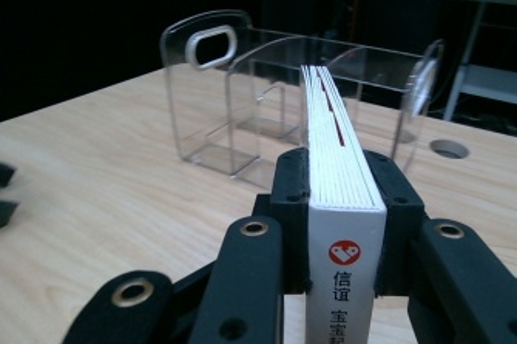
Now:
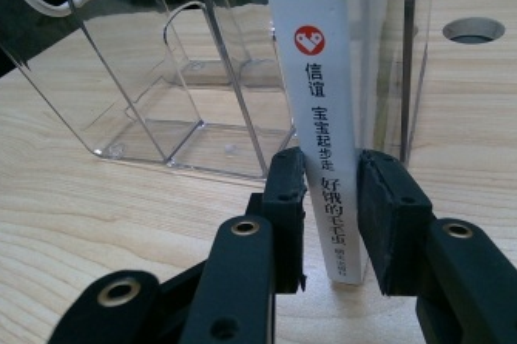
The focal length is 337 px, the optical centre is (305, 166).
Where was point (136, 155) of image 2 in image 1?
[210, 165]
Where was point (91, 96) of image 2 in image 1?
[194, 121]
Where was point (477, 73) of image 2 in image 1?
[442, 175]
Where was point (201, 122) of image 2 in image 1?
[258, 157]
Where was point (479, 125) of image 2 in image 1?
[433, 205]
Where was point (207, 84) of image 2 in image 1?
[263, 133]
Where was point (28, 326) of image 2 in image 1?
[134, 244]
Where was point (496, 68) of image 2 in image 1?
[454, 175]
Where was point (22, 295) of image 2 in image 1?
[129, 227]
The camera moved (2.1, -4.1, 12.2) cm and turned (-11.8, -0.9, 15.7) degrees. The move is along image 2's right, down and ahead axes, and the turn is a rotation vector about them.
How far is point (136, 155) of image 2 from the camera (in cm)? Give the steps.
Same point in image 1: (210, 165)
Lens distortion: small
With the camera's turn undone = (210, 165) rotated by (11.8, 0.9, -15.7) degrees = (208, 121)
Disparity in x = 208 - 136 = 72 px
Pixels from centre = 208 - 305 = -97 px
Depth = (focal length * move right - pixels from centre * move ahead) / disparity = (337 * 2.1 - (-97) * 12.2) / 72 = (707.7 - (-1183.4)) / 72 = 1891.1 / 72 = 26.3 cm
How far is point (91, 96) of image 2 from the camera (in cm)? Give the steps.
Same point in image 1: (194, 121)
Lens distortion: small
With the camera's turn undone = (194, 121) rotated by (11.8, 0.9, -15.7) degrees = (177, 82)
Disparity in x = 177 - 91 = 86 px
Pixels from centre = 177 - 305 = -128 px
Depth = (focal length * move right - pixels from centre * move ahead) / disparity = (337 * 2.1 - (-128) * 12.2) / 86 = (707.7 - (-1561.6)) / 86 = 2269.3 / 86 = 26.4 cm
